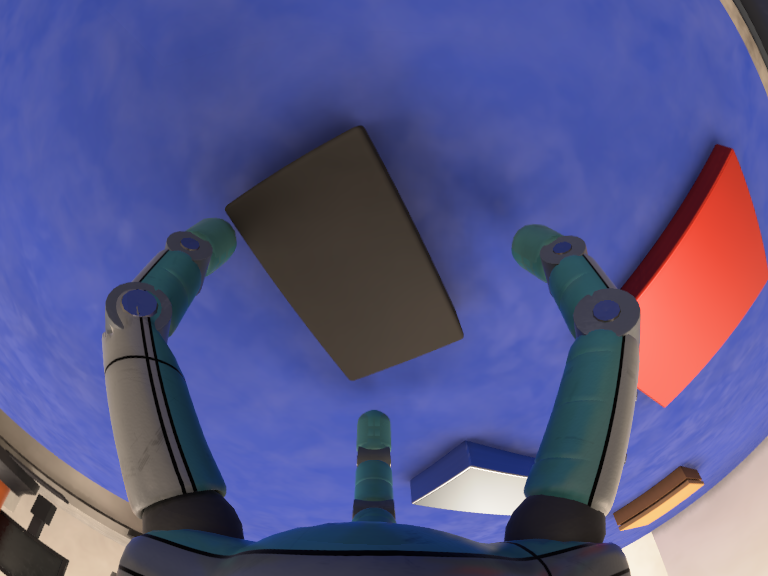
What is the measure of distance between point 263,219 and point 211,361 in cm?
11.7

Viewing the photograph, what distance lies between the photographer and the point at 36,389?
221 millimetres

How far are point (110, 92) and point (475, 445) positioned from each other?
32.1 centimetres

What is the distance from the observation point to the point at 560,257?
91 mm

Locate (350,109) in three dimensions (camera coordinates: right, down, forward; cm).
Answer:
(-1.3, -7.1, 11.6)

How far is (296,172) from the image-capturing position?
0.348 ft

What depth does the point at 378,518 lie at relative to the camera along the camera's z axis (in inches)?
4.12

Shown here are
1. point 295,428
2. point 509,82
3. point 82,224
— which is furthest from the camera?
point 295,428

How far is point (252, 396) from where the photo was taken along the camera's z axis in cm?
19.7

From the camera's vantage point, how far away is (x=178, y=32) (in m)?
0.092

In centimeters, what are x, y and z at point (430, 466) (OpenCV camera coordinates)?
(3.8, 14.7, 24.0)

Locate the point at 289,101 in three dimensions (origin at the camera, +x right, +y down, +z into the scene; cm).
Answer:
(-3.8, -7.5, 11.3)

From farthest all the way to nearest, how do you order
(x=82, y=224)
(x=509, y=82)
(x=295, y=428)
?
(x=295, y=428) > (x=82, y=224) > (x=509, y=82)

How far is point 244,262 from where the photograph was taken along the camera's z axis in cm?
14.9

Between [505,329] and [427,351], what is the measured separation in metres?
0.054

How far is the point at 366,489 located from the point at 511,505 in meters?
0.216

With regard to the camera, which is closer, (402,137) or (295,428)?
(402,137)

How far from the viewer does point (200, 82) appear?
0.346 ft

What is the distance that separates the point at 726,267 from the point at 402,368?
23.6 centimetres

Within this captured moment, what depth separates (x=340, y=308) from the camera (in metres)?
0.134

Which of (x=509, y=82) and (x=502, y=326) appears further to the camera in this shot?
(x=502, y=326)

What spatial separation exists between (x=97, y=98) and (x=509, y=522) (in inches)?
8.83
